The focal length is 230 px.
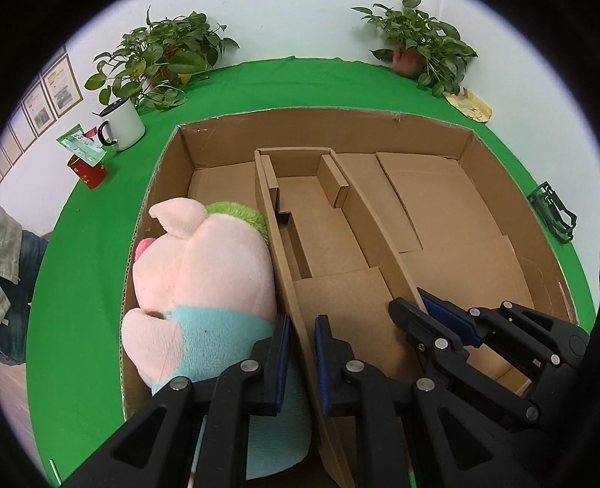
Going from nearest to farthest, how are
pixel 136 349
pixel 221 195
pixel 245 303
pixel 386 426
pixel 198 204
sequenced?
pixel 386 426 < pixel 136 349 < pixel 245 303 < pixel 198 204 < pixel 221 195

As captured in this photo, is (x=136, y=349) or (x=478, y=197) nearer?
(x=136, y=349)

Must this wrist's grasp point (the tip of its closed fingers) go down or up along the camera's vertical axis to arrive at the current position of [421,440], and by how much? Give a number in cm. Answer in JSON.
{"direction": "down", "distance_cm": 1.8}

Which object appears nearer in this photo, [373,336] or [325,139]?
[373,336]

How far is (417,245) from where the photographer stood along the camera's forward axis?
9.85 inches

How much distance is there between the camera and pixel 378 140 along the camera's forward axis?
0.30 meters

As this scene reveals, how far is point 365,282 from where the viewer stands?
18.2cm

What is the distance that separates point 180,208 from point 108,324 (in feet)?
0.66

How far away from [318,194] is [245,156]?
13.2 centimetres

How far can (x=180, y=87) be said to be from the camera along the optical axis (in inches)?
23.08

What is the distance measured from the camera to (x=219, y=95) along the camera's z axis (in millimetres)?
511

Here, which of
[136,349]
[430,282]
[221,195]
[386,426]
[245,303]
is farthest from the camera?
[221,195]

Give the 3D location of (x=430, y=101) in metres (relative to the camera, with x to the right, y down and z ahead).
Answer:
(0.442, -0.552, 0.565)

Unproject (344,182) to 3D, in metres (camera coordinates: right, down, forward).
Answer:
(0.044, -0.081, 0.223)

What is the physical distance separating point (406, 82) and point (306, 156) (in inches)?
33.47

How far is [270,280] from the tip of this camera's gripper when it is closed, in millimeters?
33

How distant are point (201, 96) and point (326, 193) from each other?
1.961 ft

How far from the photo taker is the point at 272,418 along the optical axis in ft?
0.30

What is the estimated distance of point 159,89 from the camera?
1.758 feet

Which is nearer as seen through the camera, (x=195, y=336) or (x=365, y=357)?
(x=195, y=336)

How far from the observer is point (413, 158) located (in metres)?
0.33

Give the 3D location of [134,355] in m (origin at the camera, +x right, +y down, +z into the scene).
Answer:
(-0.081, 0.045, 0.087)

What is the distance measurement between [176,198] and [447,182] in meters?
0.37

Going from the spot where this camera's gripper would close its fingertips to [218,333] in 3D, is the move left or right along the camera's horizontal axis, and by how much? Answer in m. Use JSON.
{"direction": "left", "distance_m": 0.038}

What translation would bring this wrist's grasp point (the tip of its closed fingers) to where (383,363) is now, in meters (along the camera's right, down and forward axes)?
(0.057, 0.034, 0.014)

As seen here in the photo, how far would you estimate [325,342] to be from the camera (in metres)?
0.10

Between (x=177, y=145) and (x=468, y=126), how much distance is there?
2.570ft
